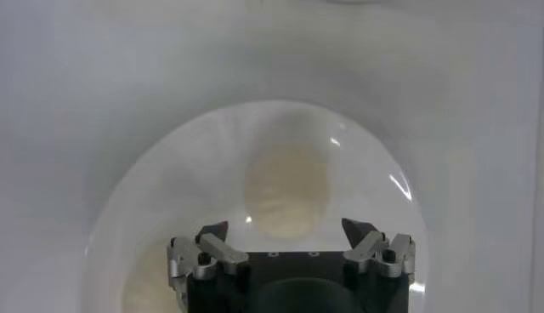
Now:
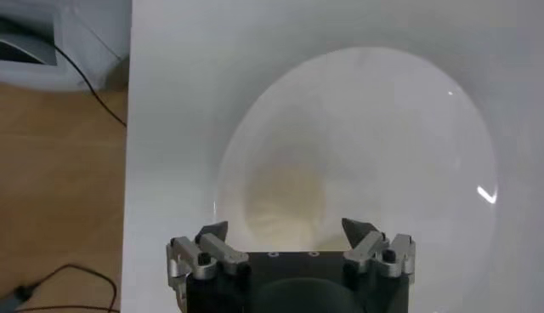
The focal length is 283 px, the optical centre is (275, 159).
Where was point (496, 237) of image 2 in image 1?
[435, 292]
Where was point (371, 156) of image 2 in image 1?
[281, 219]
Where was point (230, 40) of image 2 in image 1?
[98, 104]
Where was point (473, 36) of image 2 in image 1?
[382, 81]
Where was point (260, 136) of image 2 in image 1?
[142, 211]
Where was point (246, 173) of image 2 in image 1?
[127, 256]
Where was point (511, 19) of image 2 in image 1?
[420, 62]
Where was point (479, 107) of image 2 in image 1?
[399, 154]
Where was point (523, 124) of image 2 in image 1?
[447, 167]
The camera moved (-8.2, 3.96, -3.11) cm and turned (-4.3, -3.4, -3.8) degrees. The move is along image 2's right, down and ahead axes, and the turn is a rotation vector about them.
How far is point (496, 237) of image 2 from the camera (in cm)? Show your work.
In image 1: (435, 292)
Lens distortion: small
With the camera's turn undone = (435, 292) rotated by (4.3, 3.4, 3.8) degrees = (443, 282)
Shift in x = 443 - 496 = -53 px
Pixels from centre = 443 - 275 = 168 px
Depth = (focal length × move right - pixels from centre × move ahead) / shift = (283 × (-8.2) - 168 × (-3.11)) / (-53) = (-2320.6 - (-522.48)) / (-53) = -1798.12 / (-53) = 33.9 cm
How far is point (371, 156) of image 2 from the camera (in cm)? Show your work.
In image 1: (281, 219)
Lens distortion: small
With the camera's turn undone = (281, 219) rotated by (4.3, 3.4, 3.8) degrees = (294, 198)
Shift in x = 294 - 371 = -77 px
Pixels from centre = 294 - 275 = 19 px
Depth = (focal length × move right - pixels from centre × move ahead) / shift = (283 × (-8.2) - 19 × (-3.11)) / (-77) = (-2320.6 - (-59.09)) / (-77) = -2261.51 / (-77) = 29.4 cm
